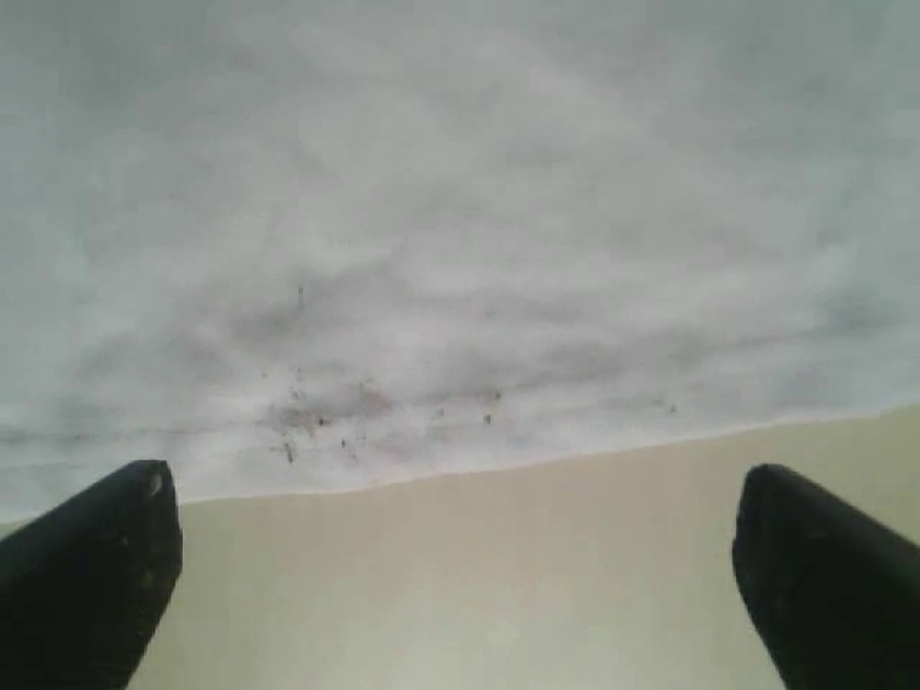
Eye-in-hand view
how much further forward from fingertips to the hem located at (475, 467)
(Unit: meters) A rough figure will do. Something like 0.05 m.
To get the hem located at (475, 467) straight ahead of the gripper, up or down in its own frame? It's down in the gripper's frame.
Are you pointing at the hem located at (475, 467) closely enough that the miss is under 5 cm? yes
